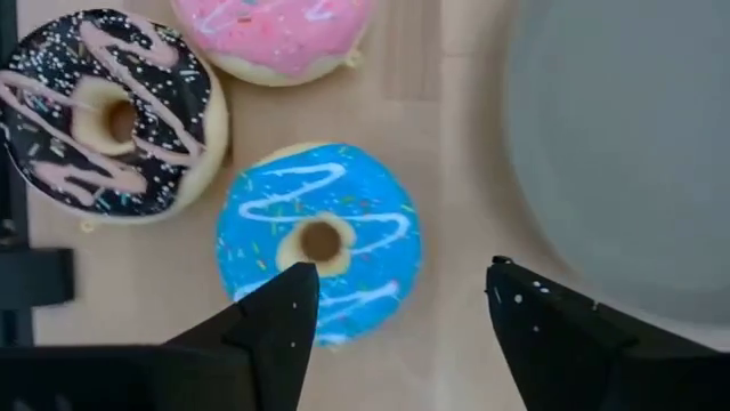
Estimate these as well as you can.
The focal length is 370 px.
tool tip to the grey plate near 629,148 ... 0.126m
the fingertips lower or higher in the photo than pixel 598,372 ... higher
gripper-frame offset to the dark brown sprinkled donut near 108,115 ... left 0.114m; up 0.038m; forward 0.054m
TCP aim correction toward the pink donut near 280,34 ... left 0.042m; up 0.067m
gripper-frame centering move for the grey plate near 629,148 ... right 0.106m; up 0.023m
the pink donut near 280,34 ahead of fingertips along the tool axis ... 0.052m
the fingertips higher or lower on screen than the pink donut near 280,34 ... lower
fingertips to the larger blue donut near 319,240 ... 0.042m
